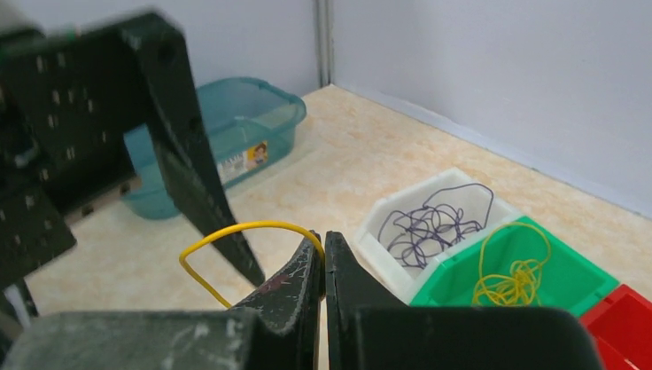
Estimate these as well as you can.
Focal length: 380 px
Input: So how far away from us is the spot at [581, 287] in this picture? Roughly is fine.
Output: 16 inches
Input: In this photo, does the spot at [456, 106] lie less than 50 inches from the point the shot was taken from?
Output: Yes
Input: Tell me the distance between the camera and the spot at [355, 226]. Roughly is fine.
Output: 23 inches
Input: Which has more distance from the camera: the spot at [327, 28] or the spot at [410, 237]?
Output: The spot at [327, 28]
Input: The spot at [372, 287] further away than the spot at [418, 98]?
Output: No
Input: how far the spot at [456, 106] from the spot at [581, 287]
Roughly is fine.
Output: 17 inches
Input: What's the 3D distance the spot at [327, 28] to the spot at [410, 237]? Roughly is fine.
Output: 23 inches
